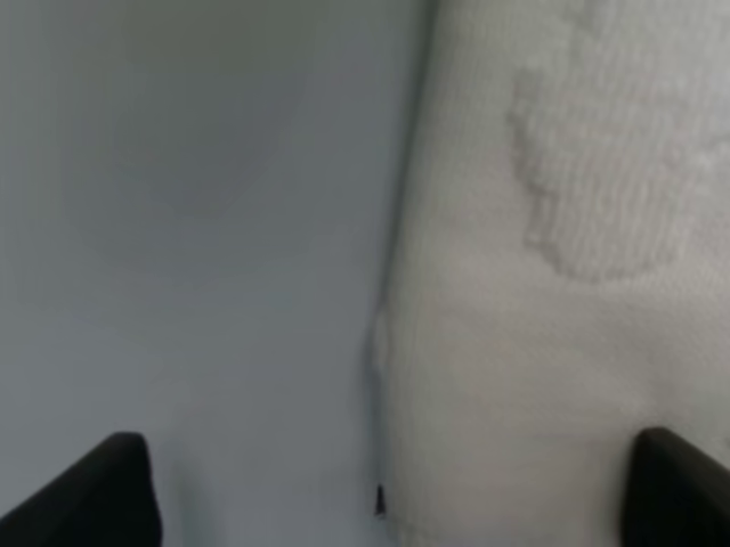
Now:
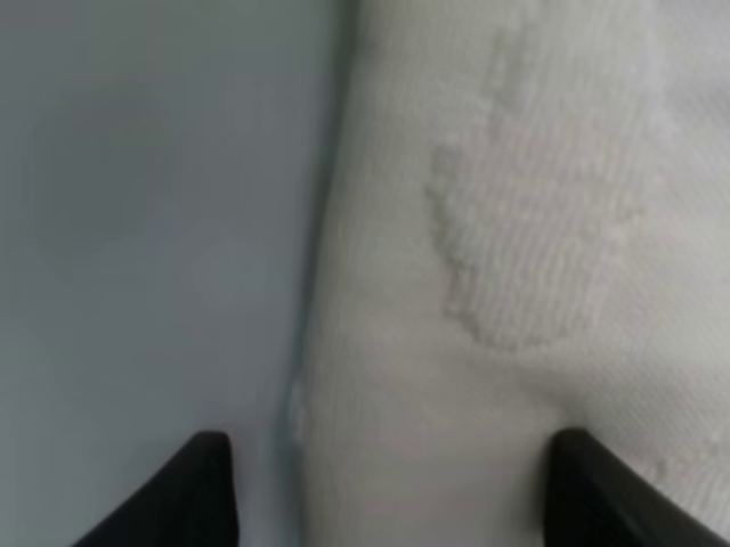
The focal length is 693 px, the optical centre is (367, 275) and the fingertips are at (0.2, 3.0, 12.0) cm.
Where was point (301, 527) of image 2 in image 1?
[379, 451]
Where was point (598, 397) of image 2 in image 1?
[684, 338]
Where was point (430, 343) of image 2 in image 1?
[510, 273]
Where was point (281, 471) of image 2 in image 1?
[362, 396]
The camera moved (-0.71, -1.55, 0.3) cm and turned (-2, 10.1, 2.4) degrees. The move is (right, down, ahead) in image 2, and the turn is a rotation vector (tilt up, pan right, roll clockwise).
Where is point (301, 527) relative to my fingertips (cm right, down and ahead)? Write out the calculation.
Match in image 1: (379, 451)
Lens distortion: small
Corrected for the turn = (379, 451) rotated by (2, -10.1, -2.4) degrees = (263, 429)
Parallax in y = 429 - 527 = -98 px
Pixels from centre = 429 - 275 = 154 px
Depth = (focal length × move down - pixels from centre × move ahead) / parallax = (693 × (-1.55) - 154 × 0.3) / (-98) = (-1074.15 - 46.2) / (-98) = -1120.35 / (-98) = 11.4 cm
Right of the camera = (x - centre x) × depth / focal length = (301 - 367) × 11.4 / 693 = -1.1 cm
Down from the camera = (y - centre y) × depth / focal length = (527 - 275) × 11.4 / 693 = 4.1 cm
Offset = (right, down, depth) - fingertips = (-1.1, 4.1, 11.4) - (0.2, 3.0, 12.0) = (-1.3, 1.1, -0.6) cm
If I closed now, would that point be between the fingertips? yes
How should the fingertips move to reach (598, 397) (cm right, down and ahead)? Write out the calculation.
Match in image 1: (684, 338)
Lens distortion: small
Corrected for the turn = (684, 338) rotated by (2, -10.1, -2.4) degrees = (547, 301)
Parallax in y = 301 - 397 = -96 px
Pixels from centre = 301 - 275 = 26 px
Depth = (focal length × move down - pixels from centre × move ahead) / parallax = (693 × (-1.55) - 26 × 0.3) / (-96) = (-1074.15 - 7.8) / (-96) = -1081.95 / (-96) = 11.3 cm
Right of the camera = (x - centre x) × depth / focal length = (598 - 367) × 11.3 / 693 = 3.8 cm
Down from the camera = (y - centre y) × depth / focal length = (397 - 275) × 11.3 / 693 = 2.0 cm
Offset = (right, down, depth) - fingertips = (3.8, 2.0, 11.3) - (0.2, 3.0, 12.0) = (3.6, -1.0, -0.7) cm
If I closed now, would that point be between the fingertips? maybe
